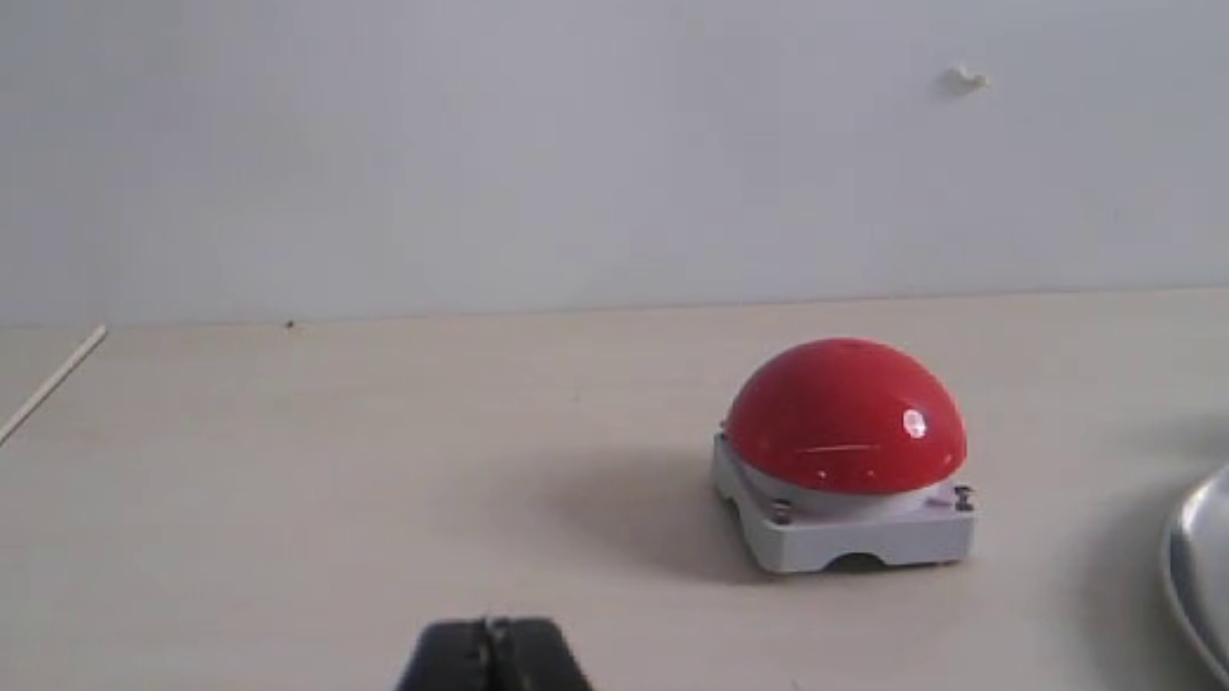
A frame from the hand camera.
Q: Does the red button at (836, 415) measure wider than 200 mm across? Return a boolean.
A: false
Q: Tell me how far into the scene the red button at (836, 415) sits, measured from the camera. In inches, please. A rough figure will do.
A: 17 in
